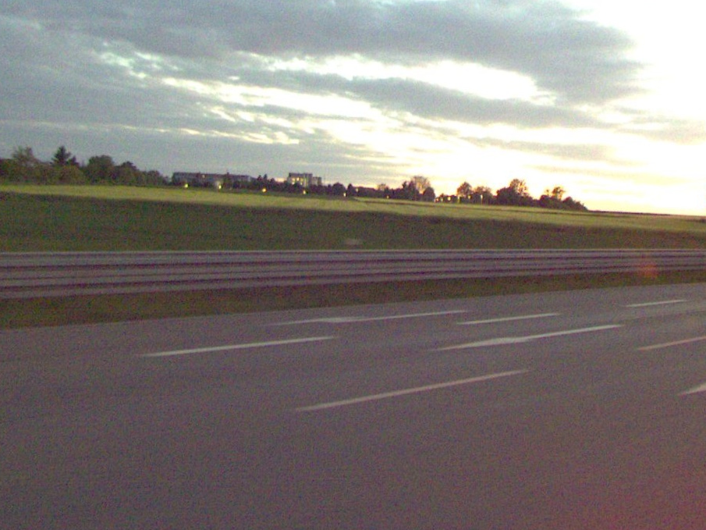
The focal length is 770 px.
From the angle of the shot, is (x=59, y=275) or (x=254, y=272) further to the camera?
(x=254, y=272)

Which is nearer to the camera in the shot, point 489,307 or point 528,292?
point 489,307

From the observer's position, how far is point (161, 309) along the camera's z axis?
48.9ft

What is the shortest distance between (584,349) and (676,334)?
2.52 metres

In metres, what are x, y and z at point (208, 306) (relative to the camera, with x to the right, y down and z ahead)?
(-2.91, 0.79, 15.62)

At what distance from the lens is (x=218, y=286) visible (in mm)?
15534

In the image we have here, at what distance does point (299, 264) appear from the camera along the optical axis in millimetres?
16905

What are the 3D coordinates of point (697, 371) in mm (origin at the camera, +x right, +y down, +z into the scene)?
(3905, 1151, 8874)

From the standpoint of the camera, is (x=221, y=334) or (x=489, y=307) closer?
(x=221, y=334)

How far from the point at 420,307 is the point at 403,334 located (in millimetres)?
4555

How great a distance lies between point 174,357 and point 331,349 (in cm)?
205

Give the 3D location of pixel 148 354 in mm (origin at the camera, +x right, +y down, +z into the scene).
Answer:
(-2516, 1055, 9556)

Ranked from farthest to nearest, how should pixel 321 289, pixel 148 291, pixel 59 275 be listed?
pixel 321 289 → pixel 148 291 → pixel 59 275

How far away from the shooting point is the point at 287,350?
33.1 ft

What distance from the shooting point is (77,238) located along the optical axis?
998 inches

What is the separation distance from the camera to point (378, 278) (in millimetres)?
18587

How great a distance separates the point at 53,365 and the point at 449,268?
13265 mm

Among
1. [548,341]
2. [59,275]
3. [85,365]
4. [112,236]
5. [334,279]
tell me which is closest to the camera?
[85,365]

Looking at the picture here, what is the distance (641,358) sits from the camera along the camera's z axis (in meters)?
9.81

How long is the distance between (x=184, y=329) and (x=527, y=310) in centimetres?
730

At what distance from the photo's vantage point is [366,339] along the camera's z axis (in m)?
11.2

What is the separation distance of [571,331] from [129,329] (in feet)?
23.1

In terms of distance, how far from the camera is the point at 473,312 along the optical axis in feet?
50.2
